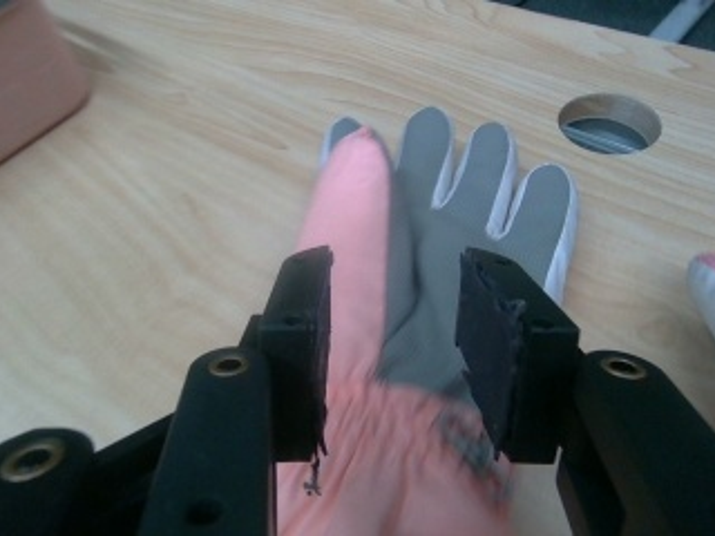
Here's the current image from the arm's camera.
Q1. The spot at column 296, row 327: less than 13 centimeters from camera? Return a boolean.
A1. true

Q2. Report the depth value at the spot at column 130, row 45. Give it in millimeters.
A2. 372 millimeters

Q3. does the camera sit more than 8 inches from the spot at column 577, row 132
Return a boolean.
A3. true

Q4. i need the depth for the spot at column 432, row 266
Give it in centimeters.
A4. 17.8 centimeters

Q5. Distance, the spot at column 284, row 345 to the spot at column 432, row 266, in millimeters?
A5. 112 millimeters

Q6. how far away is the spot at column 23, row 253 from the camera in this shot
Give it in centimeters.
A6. 25.6 centimeters

